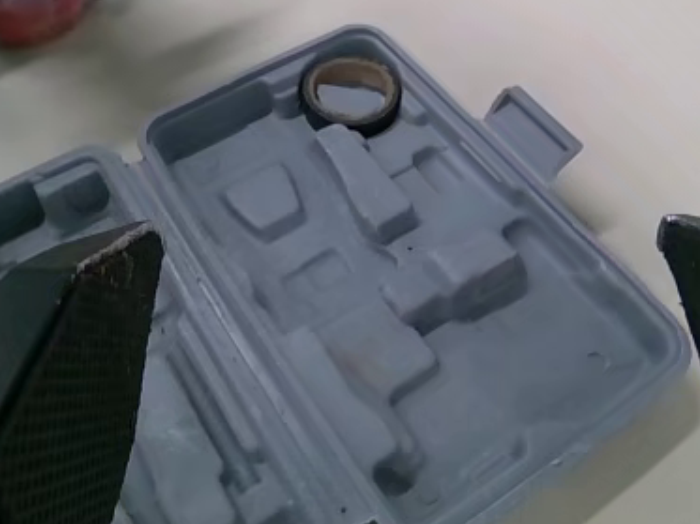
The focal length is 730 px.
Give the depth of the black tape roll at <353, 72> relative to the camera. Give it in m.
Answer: It's roughly 0.330 m from the lens.
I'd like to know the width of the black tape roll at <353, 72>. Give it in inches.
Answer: The black tape roll at <353, 72>: about 1.7 in.
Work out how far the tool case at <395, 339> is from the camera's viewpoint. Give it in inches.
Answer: About 10.1 in from the camera.
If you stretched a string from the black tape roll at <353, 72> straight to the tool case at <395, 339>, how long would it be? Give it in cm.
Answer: Looks like 12.9 cm.
